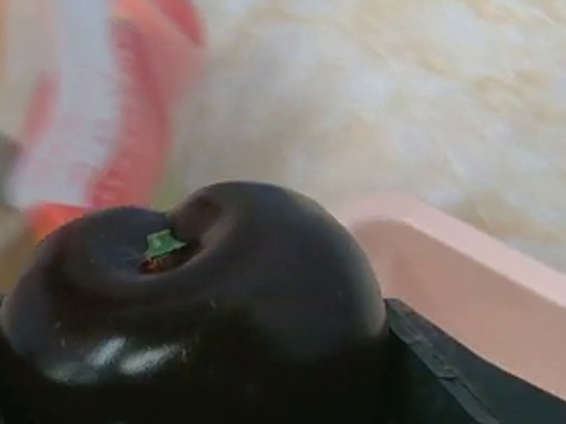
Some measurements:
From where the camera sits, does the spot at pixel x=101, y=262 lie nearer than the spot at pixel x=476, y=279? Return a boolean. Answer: True
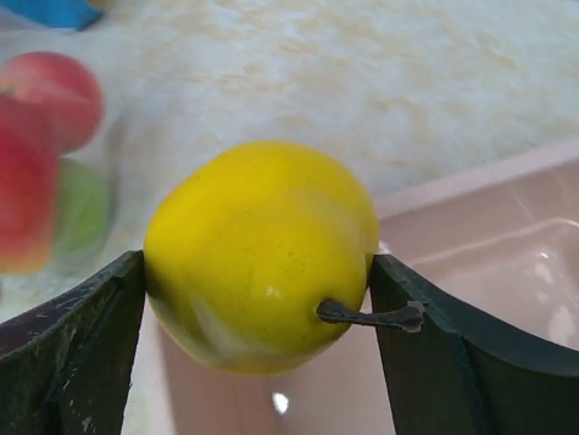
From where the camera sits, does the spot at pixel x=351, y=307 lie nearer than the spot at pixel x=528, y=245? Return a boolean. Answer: True
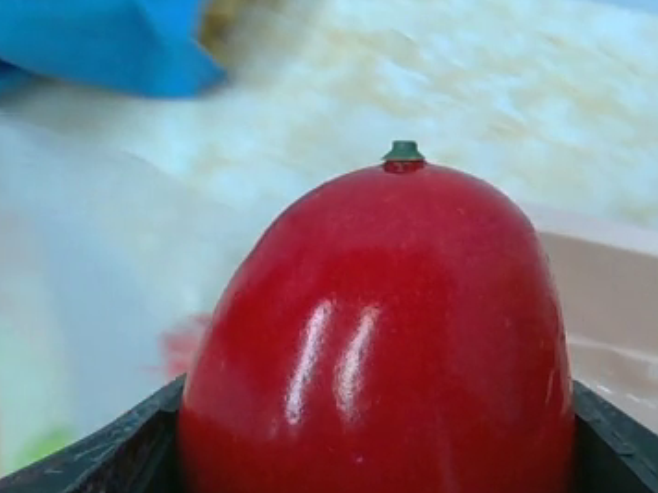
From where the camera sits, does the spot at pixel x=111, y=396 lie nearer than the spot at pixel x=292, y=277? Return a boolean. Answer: False
